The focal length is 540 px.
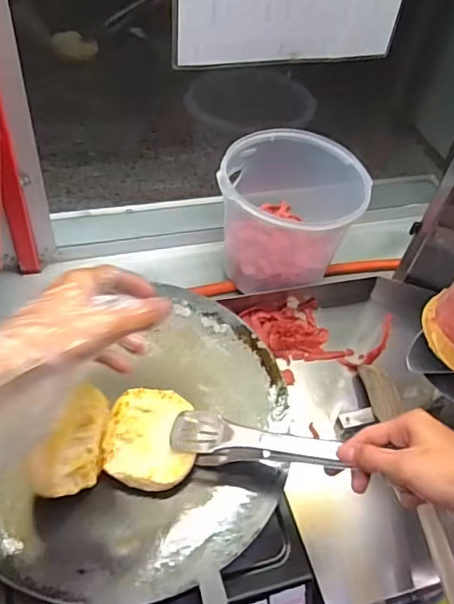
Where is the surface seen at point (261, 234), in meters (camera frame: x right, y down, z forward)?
(0.052, -0.103, 0.813)

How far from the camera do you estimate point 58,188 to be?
8.506ft

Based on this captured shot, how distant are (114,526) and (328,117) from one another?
0.951 m

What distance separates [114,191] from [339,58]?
6.551 ft

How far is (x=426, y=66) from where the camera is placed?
1.020 metres

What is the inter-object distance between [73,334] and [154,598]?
0.244 meters

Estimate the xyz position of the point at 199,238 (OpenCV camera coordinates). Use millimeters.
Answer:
(-45, -103, 869)

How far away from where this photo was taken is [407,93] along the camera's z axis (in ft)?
3.518

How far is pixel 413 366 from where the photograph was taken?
616 millimetres

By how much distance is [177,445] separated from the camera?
508 millimetres

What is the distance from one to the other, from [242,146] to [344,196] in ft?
0.549

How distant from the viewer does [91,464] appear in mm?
491

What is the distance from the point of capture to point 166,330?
2.021ft

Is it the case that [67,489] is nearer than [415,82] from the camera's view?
Yes

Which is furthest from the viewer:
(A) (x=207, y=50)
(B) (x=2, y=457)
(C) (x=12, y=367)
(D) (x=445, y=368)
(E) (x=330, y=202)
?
(E) (x=330, y=202)

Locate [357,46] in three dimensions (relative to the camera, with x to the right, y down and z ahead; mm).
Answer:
(174, -342, 712)

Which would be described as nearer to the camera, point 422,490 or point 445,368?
point 422,490

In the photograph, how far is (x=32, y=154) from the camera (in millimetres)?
719

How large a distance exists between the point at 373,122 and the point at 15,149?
0.770 meters

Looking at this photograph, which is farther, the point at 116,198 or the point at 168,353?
the point at 116,198

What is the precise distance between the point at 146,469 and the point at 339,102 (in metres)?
0.957

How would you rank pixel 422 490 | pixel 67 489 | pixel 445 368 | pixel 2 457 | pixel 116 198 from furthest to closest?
pixel 116 198 > pixel 445 368 > pixel 2 457 > pixel 67 489 > pixel 422 490

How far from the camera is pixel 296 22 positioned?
0.675m
